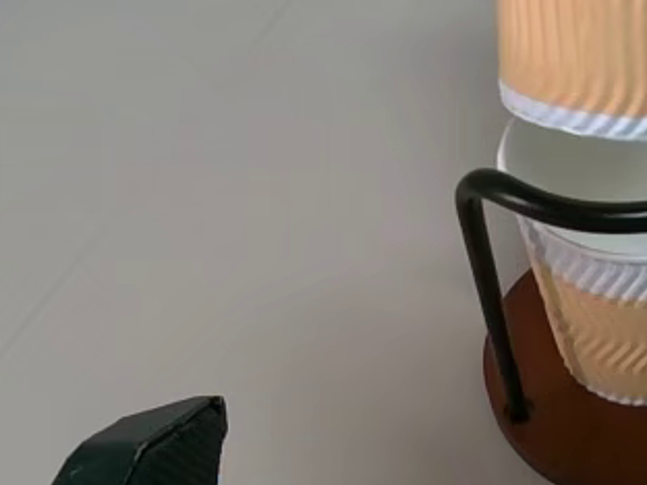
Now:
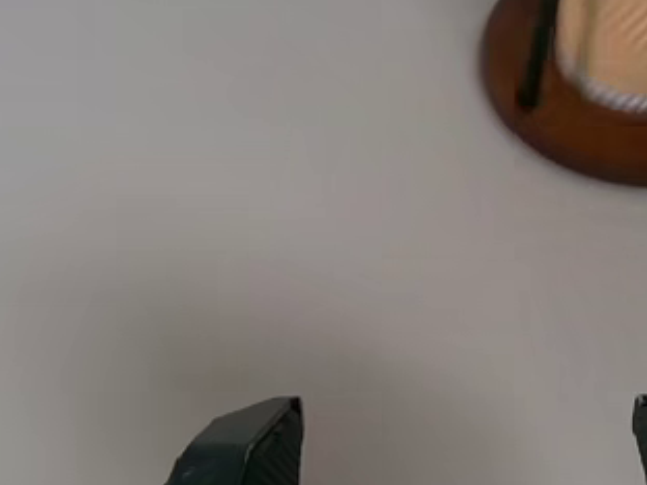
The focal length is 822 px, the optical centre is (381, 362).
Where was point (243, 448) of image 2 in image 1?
on the gripper
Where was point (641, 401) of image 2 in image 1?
on the gripper
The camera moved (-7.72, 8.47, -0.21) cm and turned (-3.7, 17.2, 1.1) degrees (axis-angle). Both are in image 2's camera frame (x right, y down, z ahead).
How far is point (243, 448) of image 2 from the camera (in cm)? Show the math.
In image 1: it moves with the camera, so can't triangulate
Depth ~ 7.8 cm
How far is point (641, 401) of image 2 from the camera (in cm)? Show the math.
In image 1: it moves with the camera, so can't triangulate
Depth ~ 10.0 cm
